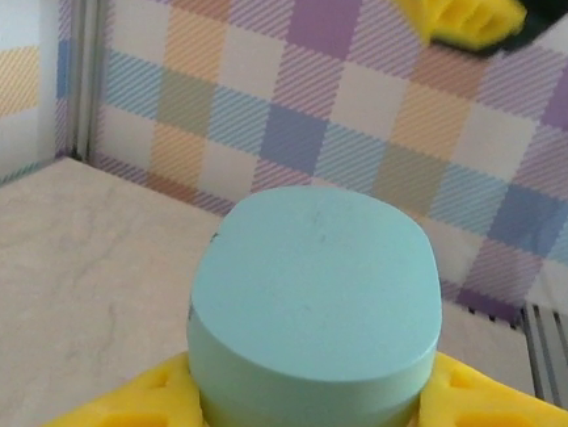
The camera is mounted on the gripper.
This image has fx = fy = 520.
Question: Does the spot at pixel <46, 158> lie farther from the camera than the light-blue round charging case at <315, 312>?
Answer: yes

Question: Depth to the spot at pixel <370, 174>, please. Answer in a sentence.
Answer: The spot at pixel <370, 174> sits about 73.8 cm away.

Question: how far the light-blue round charging case at <315, 312> from the spot at pixel <465, 67>
Answer in a sentence.
Answer: They're about 64.6 cm apart.

Question: Is the distance from the camera to the spot at pixel <403, 396> greater than the distance to the spot at pixel <55, 49>?
Answer: no

